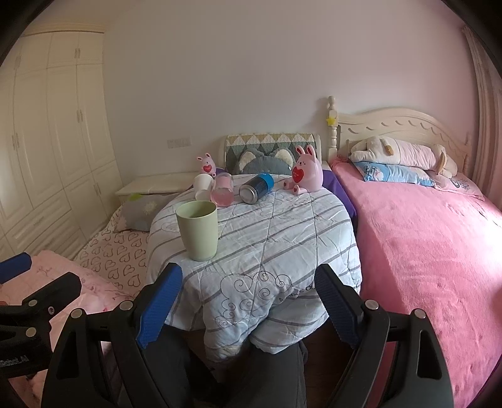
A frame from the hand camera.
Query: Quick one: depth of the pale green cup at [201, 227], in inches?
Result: 13 inches.
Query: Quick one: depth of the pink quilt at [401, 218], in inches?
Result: 26 inches.
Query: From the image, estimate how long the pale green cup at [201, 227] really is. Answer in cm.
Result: 12 centimeters.
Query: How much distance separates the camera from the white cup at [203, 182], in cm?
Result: 59 centimeters.
